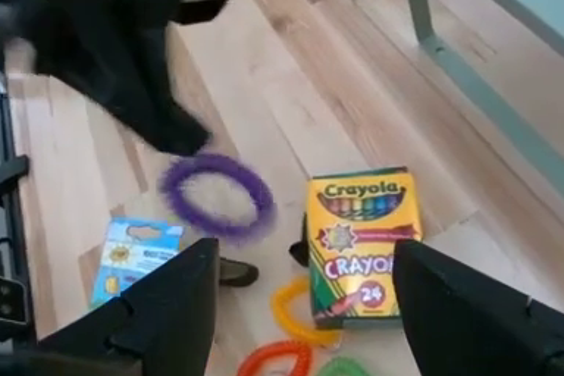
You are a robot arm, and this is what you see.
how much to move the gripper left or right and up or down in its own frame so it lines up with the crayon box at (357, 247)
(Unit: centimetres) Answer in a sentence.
It's 5.0 cm right and 9.3 cm down in the gripper's frame.
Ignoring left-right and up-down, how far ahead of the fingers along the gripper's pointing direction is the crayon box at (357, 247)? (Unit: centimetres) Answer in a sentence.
The along-axis distance from the fingertips to the crayon box works out to 17.3 cm.
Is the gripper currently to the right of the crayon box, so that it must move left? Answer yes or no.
no
